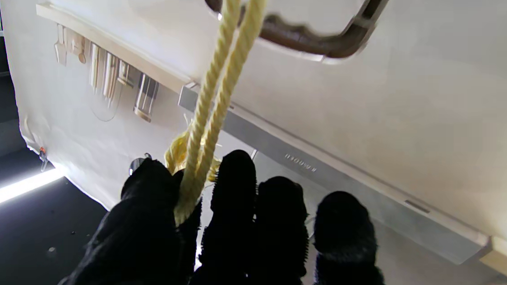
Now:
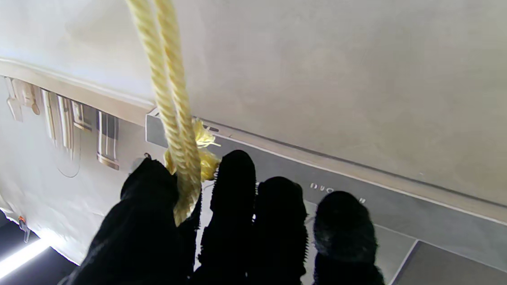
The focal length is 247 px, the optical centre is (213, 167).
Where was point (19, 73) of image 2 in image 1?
[73, 25]
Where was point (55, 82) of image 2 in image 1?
[108, 41]
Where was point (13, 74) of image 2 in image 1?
[67, 24]
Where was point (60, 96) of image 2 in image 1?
[109, 53]
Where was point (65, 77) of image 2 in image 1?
[118, 39]
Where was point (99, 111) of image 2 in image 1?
[144, 73]
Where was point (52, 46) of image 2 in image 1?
[112, 12]
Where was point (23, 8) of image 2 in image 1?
out of view
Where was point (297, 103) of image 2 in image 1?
[290, 99]
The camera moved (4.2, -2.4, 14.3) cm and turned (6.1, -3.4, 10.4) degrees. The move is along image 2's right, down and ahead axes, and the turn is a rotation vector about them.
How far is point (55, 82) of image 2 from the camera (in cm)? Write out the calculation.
Match in image 1: (108, 41)
Lens distortion: small
Corrected for the turn = (108, 41) rotated by (-6.1, 3.4, -10.4) degrees = (112, 93)
Shift in x = 112 − 55 = 57 px
Pixels from centre = 112 − 213 = -101 px
Depth = (focal length × move right − pixels from centre × move ahead) / shift = (247 × 4.2 − (-101) × 14.3) / 57 = (1037.4 − (-1444.3)) / 57 = 2481.7 / 57 = 43.5 cm
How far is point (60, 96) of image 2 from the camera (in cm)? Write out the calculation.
Match in image 1: (109, 53)
Lens distortion: small
Corrected for the turn = (109, 53) rotated by (-6.1, 3.4, -10.4) degrees = (114, 103)
Shift in x = 114 − 60 = 54 px
Pixels from centre = 114 − 213 = -99 px
Depth = (focal length × move right − pixels from centre × move ahead) / shift = (247 × 4.2 − (-99) × 14.3) / 54 = (1037.4 − (-1415.7)) / 54 = 2453.1 / 54 = 45.4 cm
